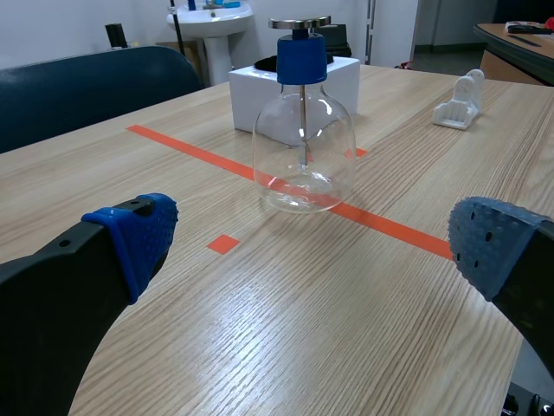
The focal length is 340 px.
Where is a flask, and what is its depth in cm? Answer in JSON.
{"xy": [303, 143], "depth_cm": 27.4}
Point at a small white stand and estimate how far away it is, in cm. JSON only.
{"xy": [462, 102], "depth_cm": 45.3}
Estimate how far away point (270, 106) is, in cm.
28.5
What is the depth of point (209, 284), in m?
0.24
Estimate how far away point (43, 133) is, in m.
0.54
